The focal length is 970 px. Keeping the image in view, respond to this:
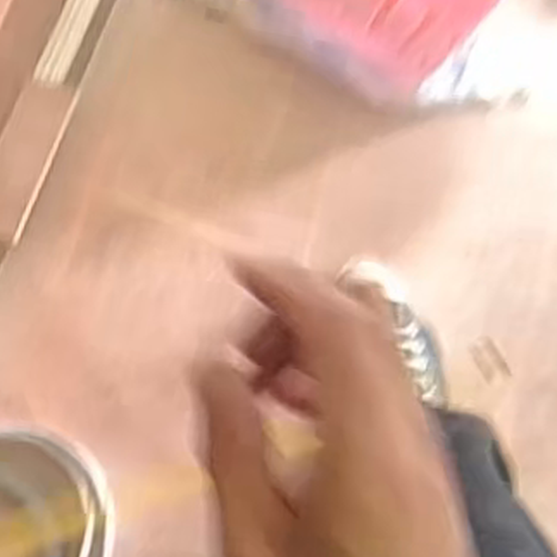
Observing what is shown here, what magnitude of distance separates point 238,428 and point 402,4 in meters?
0.720

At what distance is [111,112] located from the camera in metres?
1.081

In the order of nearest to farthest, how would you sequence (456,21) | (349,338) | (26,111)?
(349,338), (456,21), (26,111)

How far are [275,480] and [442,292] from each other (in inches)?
27.63

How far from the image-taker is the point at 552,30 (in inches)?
42.57

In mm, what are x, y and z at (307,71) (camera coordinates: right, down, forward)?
(33, -237, 1097)

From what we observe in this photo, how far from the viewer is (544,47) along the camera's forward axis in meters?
1.075

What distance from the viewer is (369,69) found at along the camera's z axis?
3.347 feet

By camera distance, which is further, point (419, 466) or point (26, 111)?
point (26, 111)

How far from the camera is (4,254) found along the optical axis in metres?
1.033

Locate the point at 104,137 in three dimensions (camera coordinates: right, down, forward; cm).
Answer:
(-19.1, -15.6, 107.4)

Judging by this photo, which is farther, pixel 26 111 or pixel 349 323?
pixel 26 111

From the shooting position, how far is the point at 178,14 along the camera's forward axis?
1.123 metres

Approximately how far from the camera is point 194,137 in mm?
1082

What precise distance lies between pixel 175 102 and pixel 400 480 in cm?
82.7

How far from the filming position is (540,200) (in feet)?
3.393

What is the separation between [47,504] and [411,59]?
1.859 feet

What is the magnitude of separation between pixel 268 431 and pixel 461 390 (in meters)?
0.661

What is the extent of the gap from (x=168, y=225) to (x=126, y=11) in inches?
10.55

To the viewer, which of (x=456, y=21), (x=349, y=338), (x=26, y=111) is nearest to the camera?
(x=349, y=338)

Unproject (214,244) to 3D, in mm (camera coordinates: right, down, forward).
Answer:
(-68, -38, 1050)

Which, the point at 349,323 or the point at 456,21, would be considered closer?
the point at 349,323

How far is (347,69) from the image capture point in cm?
103.9
